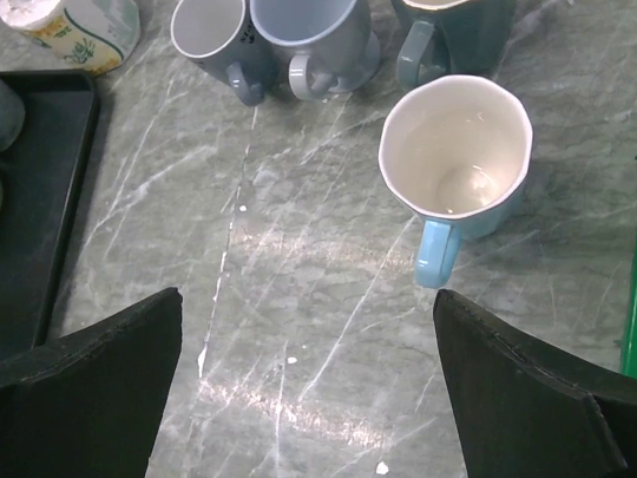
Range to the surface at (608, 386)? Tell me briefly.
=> About 0.072 metres.
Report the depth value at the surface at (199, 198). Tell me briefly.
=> 0.445 metres.
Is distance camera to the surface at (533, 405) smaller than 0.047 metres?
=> No.
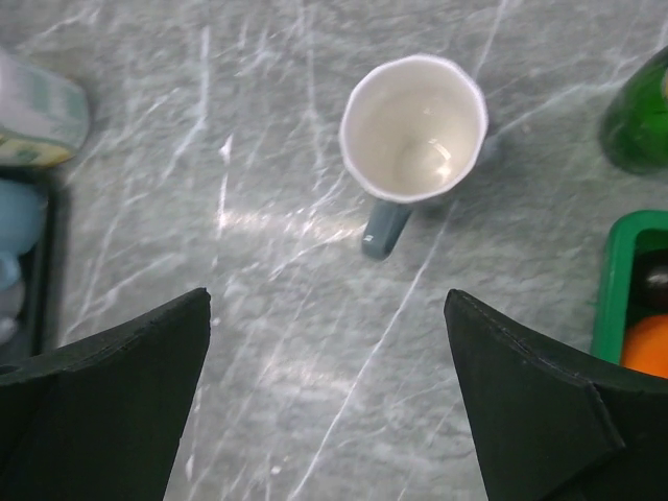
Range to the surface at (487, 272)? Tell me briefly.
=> About 0.323 metres.
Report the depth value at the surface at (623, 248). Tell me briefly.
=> 0.245 metres.
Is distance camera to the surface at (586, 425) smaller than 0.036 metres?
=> No.
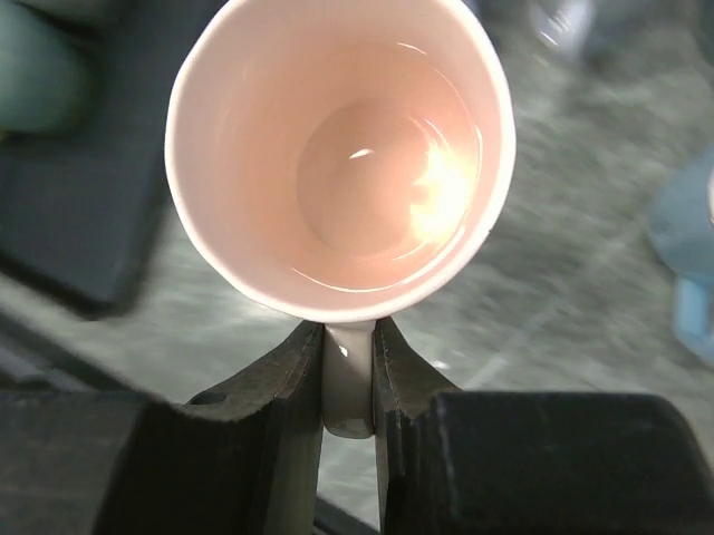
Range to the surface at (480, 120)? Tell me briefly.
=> About 0.119 metres.
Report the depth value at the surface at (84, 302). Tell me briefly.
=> 0.399 metres.
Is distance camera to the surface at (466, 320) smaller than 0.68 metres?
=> Yes.
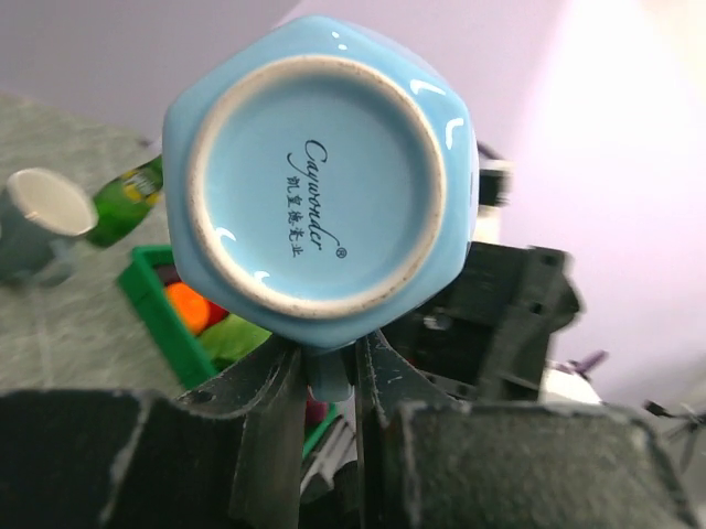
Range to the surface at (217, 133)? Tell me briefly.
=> About 0.075 metres.
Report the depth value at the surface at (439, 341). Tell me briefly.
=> 0.276 metres.
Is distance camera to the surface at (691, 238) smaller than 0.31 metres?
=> No.
